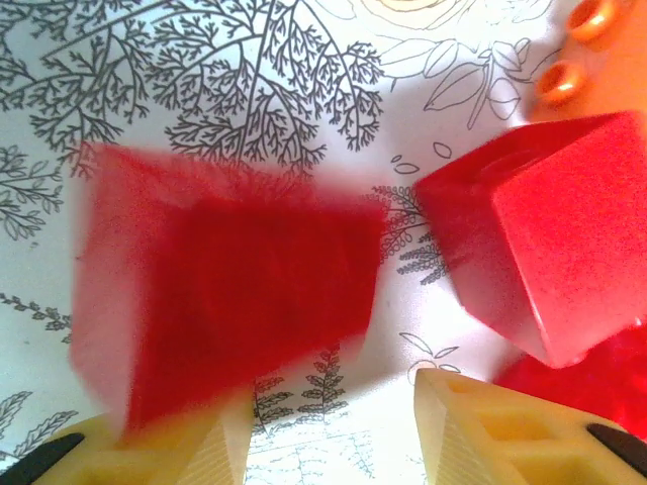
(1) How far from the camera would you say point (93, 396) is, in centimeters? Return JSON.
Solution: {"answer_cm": 8}
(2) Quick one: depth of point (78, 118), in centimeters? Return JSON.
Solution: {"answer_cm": 8}
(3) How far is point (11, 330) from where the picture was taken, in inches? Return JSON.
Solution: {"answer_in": 3}
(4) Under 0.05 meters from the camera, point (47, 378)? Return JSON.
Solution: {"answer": false}
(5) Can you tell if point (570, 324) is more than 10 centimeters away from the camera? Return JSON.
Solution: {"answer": false}
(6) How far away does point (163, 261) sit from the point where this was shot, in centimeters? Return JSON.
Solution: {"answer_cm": 8}
